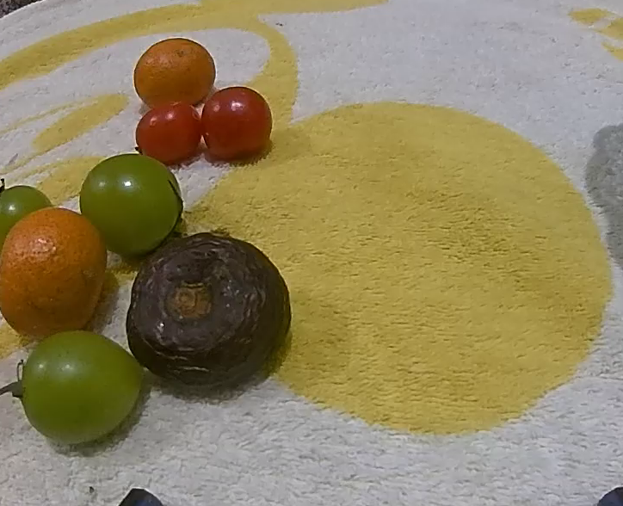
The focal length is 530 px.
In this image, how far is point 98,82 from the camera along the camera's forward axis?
11.56 inches

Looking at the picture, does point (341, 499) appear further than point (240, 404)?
No

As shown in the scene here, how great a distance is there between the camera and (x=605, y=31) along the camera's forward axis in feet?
0.921

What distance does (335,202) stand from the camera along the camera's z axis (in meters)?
0.181

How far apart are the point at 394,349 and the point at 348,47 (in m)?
0.208

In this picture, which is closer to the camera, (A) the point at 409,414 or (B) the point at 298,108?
(A) the point at 409,414

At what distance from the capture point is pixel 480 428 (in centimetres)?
11.3

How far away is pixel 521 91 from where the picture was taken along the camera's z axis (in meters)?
0.230

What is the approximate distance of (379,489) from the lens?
0.346 ft

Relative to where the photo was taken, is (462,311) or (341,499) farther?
(462,311)

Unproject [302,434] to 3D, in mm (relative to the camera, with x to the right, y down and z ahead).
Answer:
(-3, 42, 118)

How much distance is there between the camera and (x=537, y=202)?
16.9 centimetres

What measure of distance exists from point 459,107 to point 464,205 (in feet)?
0.236

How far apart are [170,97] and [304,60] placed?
3.09 inches

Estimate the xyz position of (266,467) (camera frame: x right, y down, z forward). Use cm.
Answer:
(-1.1, 4.8, 11.3)

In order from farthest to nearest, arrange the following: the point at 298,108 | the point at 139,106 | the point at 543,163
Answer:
the point at 139,106
the point at 298,108
the point at 543,163

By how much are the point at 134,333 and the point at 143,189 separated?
0.052 meters

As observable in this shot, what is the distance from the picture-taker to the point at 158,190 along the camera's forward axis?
159 mm

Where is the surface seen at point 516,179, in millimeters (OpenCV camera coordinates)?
(73, -29, 180)

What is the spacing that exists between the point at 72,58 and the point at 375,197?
0.269 meters

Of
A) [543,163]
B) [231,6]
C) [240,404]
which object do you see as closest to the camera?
[240,404]

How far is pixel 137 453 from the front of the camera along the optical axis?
0.118 metres

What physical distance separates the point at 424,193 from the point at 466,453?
96mm
